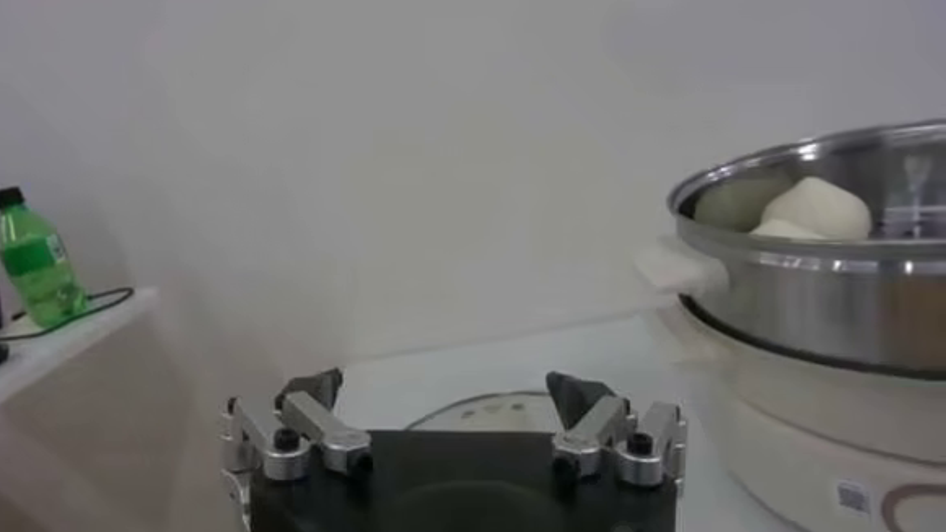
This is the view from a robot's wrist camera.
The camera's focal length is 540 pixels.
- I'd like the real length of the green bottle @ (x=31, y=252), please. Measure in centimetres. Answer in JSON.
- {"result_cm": 16.5}
